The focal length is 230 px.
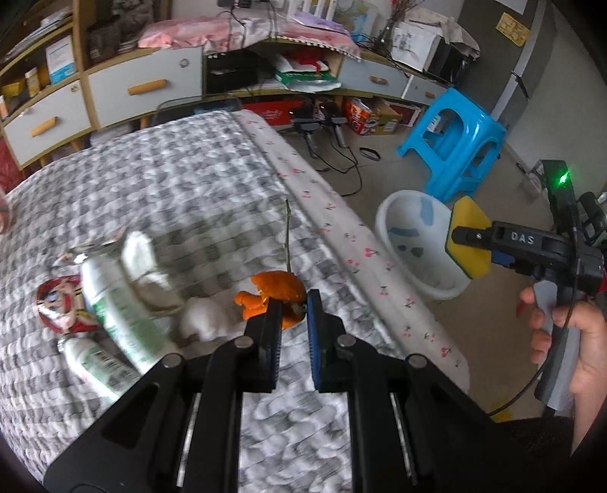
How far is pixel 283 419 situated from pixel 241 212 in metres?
0.212

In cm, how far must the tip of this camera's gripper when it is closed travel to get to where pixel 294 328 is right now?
7.9

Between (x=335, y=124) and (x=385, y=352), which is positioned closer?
(x=385, y=352)

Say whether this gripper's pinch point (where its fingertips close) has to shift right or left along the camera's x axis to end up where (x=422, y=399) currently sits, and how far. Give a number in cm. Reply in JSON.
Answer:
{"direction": "right", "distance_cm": 3.6}

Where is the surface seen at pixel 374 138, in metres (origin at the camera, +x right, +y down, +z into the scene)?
(0.412, -0.516, 1.069)

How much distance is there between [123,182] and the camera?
249 millimetres

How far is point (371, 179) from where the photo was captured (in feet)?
2.816

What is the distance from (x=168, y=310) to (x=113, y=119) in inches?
28.65

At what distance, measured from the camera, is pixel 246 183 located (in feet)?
0.926

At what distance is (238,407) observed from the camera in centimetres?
5.0

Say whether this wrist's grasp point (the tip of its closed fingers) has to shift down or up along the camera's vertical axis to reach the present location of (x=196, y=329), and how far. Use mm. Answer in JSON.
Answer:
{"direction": "down", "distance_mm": 39}

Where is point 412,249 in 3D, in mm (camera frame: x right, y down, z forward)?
(251, 22, 451)

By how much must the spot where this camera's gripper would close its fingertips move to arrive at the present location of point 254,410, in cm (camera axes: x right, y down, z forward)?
(-3.1, 10.3, 1.9)

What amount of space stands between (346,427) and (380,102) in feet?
4.616

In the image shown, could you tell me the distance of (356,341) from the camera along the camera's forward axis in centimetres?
7.4

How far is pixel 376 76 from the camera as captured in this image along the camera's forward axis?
855 millimetres

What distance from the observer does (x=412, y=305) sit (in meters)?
0.230

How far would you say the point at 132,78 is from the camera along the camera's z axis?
438mm

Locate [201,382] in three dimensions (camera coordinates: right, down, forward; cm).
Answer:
(-3.0, 4.7, 6.1)

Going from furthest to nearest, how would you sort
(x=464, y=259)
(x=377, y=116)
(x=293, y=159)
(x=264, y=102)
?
(x=377, y=116) > (x=264, y=102) > (x=293, y=159) > (x=464, y=259)

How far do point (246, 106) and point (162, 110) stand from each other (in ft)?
1.162

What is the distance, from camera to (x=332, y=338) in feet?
0.254

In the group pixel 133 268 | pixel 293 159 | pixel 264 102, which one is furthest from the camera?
pixel 264 102

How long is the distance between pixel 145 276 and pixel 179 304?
4.0 centimetres

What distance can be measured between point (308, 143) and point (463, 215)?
2.326 feet

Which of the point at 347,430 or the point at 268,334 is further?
the point at 347,430

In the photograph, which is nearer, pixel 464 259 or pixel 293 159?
pixel 464 259
